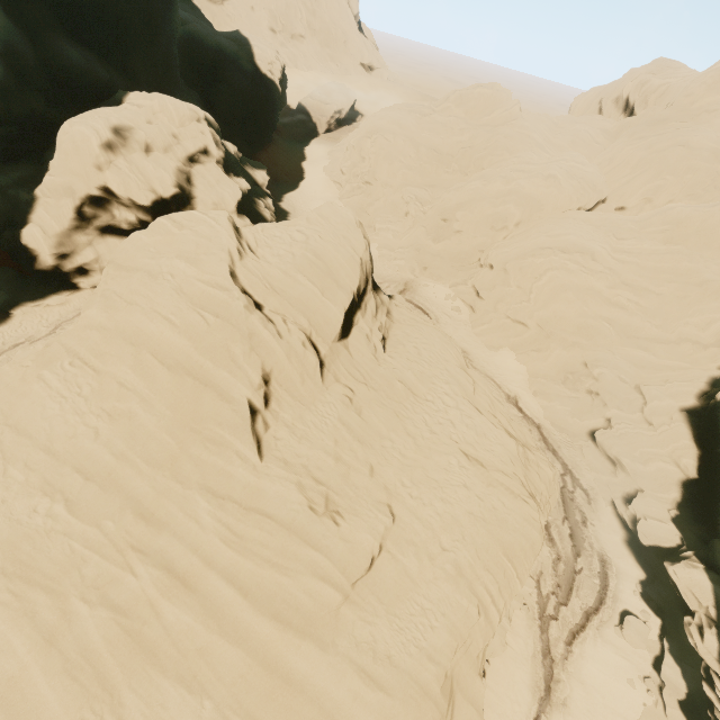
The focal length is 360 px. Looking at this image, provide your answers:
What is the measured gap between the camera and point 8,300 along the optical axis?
25.5 meters

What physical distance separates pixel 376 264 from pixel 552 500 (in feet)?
93.1

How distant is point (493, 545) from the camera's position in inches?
534

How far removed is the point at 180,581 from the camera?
10711 mm

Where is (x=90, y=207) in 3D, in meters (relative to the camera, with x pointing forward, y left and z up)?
(25.33, 18.96, 10.72)

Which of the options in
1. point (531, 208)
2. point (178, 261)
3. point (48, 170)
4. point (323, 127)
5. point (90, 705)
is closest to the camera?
point (90, 705)

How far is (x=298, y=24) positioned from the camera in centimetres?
7331

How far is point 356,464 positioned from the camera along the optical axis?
45.4ft

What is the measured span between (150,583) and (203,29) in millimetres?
60773

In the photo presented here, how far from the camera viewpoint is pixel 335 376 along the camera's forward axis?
16.4 meters

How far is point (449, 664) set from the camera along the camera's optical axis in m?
11.0

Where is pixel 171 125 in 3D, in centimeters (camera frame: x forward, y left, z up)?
(2823, 1478, 1840)

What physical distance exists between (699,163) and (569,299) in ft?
57.1

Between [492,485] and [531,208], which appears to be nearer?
[492,485]

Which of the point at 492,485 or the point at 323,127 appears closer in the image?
the point at 492,485

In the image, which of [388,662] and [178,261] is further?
[178,261]

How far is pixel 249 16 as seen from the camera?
73.1 m

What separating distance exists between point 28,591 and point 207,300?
10.3 meters

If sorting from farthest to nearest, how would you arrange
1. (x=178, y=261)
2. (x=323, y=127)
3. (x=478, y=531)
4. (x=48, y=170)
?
1. (x=323, y=127)
2. (x=48, y=170)
3. (x=178, y=261)
4. (x=478, y=531)

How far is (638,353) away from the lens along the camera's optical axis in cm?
2627

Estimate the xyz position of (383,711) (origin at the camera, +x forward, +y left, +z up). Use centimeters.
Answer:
(1002, -64, -978)

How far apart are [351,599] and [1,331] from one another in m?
29.5

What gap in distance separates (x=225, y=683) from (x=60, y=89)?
134ft
